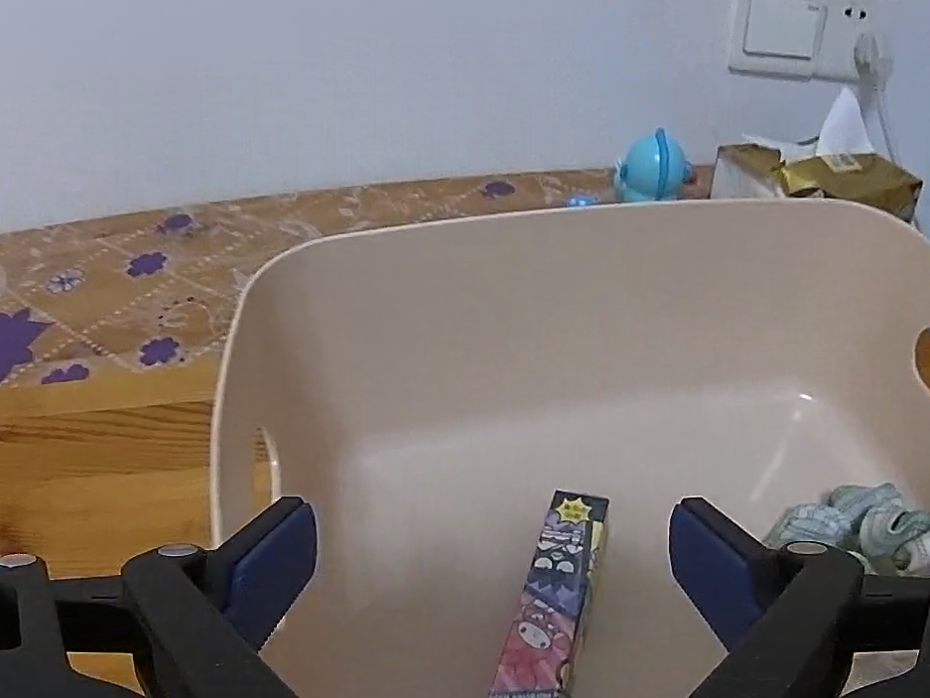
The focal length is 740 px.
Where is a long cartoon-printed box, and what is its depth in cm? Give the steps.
Location: (552, 603)
Opposite edges: (520, 598), (584, 618)
Apparent size = sqrt((584 - 520)^2 + (618 - 598)^2) = 67 px
Real size ≈ 2.5 cm
Distance = focal length * real size / apparent size = 740 * 2.5 / 67 = 27.6 cm
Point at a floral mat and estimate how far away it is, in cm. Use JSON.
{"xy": [100, 290], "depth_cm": 45.8}
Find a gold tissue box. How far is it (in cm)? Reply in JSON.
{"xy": [815, 176], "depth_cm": 45.9}
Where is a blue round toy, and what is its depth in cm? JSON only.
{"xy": [656, 171], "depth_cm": 49.5}
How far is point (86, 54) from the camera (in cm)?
45.6
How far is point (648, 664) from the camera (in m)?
0.269
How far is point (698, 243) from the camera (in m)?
0.324
